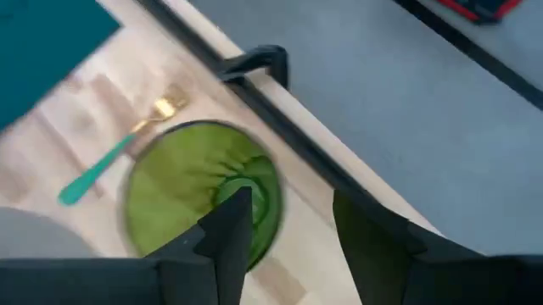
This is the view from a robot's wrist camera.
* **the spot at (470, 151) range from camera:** 1172 millimeters
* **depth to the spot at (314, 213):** 305 millimeters
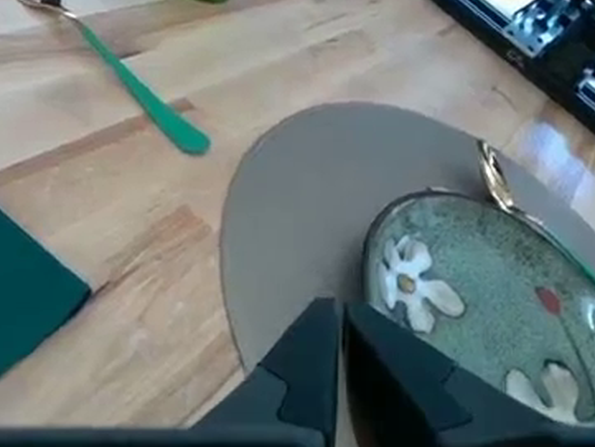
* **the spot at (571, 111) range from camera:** 643 millimeters
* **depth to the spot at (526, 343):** 345 millimeters
